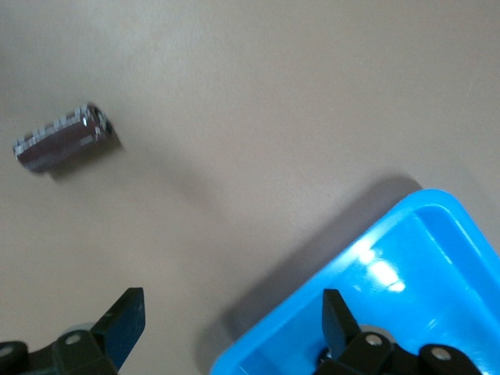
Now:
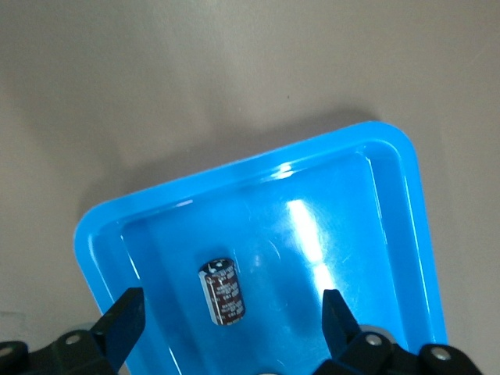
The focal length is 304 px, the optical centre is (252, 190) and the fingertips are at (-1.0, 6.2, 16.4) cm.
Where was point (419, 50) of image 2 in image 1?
[419, 108]
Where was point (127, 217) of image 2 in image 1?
[244, 356]
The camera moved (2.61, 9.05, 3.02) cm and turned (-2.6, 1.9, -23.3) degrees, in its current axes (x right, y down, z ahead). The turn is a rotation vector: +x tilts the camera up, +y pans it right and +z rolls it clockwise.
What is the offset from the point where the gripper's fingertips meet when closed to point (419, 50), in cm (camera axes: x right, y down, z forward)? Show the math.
Same point in image 1: (419, 108)
Lens distortion: small
With the camera's turn undone = (419, 108) rotated by (2.6, -1.9, 23.3) degrees = (429, 166)
Shift in y = 166 − 50 = 116 px
Pixels from centre = 166 − 190 = -24 px
Depth = (focal length × move down − pixels from centre × move ahead) / shift = (304 × 9.05 − (-24) × 3.02) / 116 = (2751.2 − (-72.48)) / 116 = 2823.68 / 116 = 24.3 cm
Right of the camera ≈ 13.5 cm
Down from the camera ≈ -11.4 cm
From the fingertips = (right, down, depth) − fingertips = (13.5, -11.4, 24.3) − (-1.0, 6.2, 16.4) = (14.5, -17.6, 7.9) cm
Would the fingertips close on that exact spot? no
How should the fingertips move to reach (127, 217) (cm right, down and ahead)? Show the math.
Same point in image 1: (244, 356)
Lens distortion: small
With the camera's turn undone = (244, 356) rotated by (2.6, -1.9, 23.3) degrees = (173, 321)
Shift in y = 321 − 217 = 104 px
Pixels from centre = 321 − 190 = 131 px
Depth = (focal length × move down − pixels from centre × move ahead) / shift = (304 × 9.05 − 131 × 3.02) / 104 = (2751.2 − 395.62) / 104 = 2355.58 / 104 = 22.6 cm
Right of the camera = (x − centre x) × depth / focal length = (127 − 252) × 22.6 / 304 = -9.3 cm
Down from the camera = (y − centre y) × depth / focal length = (217 − 190) × 22.6 / 304 = 2.0 cm
From the fingertips = (right, down, depth) − fingertips = (-9.3, 2.0, 22.6) − (-1.0, 6.2, 16.4) = (-8.3, -4.2, 6.2) cm
Would the fingertips close on that exact spot? no
